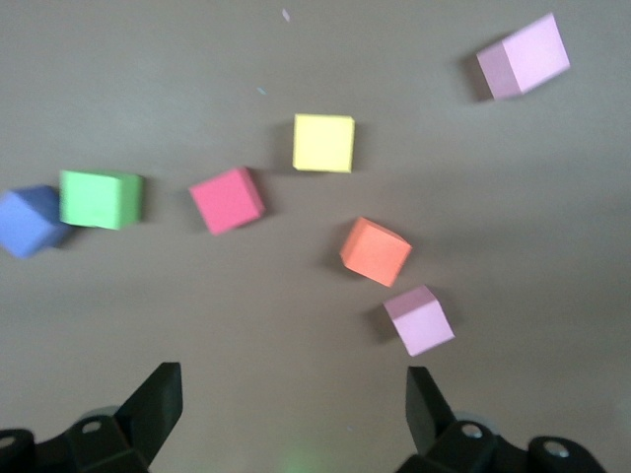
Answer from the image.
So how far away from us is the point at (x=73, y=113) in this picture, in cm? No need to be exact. 47
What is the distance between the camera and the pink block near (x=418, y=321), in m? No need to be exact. 0.49
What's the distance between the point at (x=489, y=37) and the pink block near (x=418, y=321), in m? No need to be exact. 0.37
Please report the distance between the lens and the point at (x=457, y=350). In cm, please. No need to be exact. 57
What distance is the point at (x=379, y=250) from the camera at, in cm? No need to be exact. 47
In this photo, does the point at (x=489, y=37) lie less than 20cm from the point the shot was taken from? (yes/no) No
